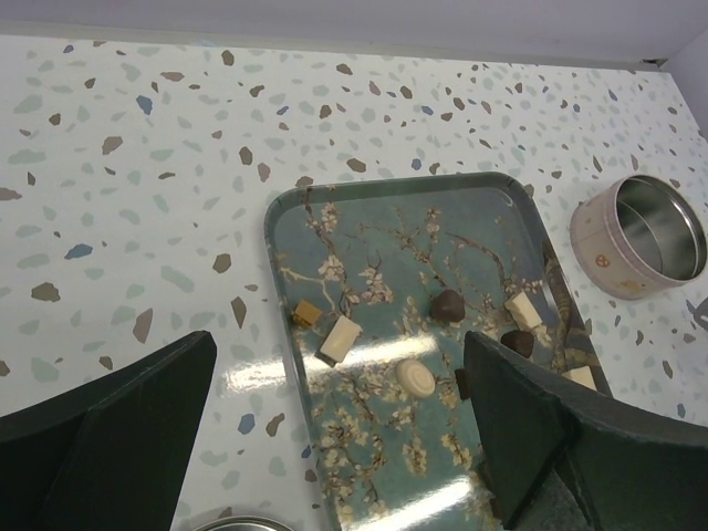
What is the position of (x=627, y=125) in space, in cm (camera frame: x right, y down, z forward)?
(39.2, -21.1, 62.8)

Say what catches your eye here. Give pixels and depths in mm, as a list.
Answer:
- cream block (340, 340): 359 mm

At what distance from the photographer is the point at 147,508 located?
0.328ft

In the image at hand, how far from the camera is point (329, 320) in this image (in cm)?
37.9

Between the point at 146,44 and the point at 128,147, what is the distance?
121 millimetres

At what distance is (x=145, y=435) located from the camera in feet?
0.323

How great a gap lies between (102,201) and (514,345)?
0.389 m

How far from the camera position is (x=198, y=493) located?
30.9 cm

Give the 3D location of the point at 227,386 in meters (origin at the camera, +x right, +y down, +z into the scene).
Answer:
(-0.106, 0.093, 0.340)

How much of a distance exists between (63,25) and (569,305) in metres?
0.573

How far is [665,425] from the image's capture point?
2.76 inches

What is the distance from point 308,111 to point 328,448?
33.1cm

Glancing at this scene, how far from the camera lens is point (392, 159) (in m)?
0.468

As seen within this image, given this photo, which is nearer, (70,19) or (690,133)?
(70,19)

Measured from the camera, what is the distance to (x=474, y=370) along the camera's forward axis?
0.443 feet

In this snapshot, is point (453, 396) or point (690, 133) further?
point (690, 133)

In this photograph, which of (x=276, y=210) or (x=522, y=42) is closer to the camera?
(x=276, y=210)

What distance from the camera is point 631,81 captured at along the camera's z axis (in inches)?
26.38
